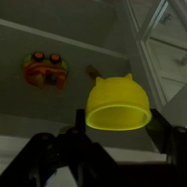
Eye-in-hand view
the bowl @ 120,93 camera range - 14 cm.
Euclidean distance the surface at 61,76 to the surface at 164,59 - 29 cm.
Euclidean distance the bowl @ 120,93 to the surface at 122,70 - 44 cm.
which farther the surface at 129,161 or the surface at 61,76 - The surface at 61,76.
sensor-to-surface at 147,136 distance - 37 cm.
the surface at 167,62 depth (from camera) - 54 cm.
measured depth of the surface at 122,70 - 57 cm.
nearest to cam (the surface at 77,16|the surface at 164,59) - The surface at 164,59.
